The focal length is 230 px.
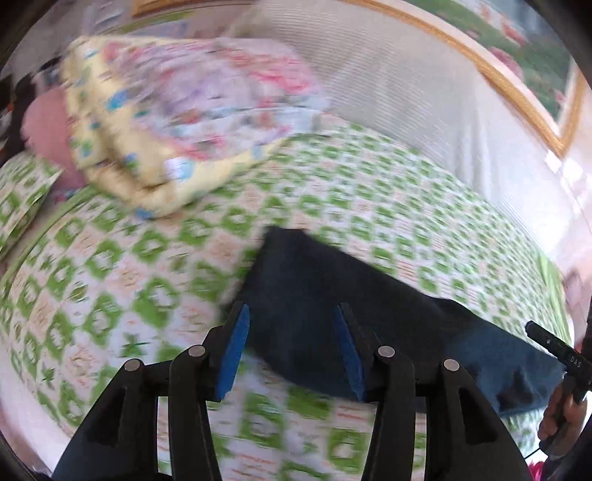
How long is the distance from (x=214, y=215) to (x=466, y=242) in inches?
19.94

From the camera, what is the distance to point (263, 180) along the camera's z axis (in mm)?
325

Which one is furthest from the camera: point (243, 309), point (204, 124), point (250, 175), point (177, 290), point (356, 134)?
point (356, 134)

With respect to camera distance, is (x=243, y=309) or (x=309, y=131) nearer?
(x=243, y=309)

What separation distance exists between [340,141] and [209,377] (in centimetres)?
50.5

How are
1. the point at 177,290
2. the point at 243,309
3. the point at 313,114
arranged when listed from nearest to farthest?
the point at 243,309 < the point at 177,290 < the point at 313,114

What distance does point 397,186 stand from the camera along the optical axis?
0.426 meters

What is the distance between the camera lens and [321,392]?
0.524 feet

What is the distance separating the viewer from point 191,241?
0.227 m

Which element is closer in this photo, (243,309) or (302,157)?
(243,309)

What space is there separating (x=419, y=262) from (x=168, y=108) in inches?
15.58

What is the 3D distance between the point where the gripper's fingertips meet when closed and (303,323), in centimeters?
6.0

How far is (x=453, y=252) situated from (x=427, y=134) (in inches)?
12.36

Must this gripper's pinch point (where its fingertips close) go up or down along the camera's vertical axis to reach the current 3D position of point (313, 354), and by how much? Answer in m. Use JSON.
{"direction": "down", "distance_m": 0.050}

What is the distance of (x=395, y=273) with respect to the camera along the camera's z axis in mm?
281

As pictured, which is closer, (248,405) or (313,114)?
(248,405)

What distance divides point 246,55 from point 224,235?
11.43 inches

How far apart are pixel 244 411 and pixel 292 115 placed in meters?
0.415

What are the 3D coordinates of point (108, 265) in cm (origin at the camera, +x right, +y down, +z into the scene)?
(-18.1, 1.7, 17.3)

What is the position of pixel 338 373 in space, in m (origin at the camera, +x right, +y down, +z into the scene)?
(0.038, 0.100, 0.161)

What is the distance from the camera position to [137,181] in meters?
0.201

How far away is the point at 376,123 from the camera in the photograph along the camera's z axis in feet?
1.557

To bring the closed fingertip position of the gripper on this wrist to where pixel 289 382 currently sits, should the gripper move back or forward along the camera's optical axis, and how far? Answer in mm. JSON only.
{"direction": "forward", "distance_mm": 31}

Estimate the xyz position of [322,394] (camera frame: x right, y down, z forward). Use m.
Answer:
(0.026, 0.121, 0.160)

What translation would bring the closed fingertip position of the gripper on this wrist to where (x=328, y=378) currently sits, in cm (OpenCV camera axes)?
(3.0, 6.9, 2.9)

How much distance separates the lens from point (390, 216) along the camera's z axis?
354 mm

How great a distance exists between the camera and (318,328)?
181 millimetres
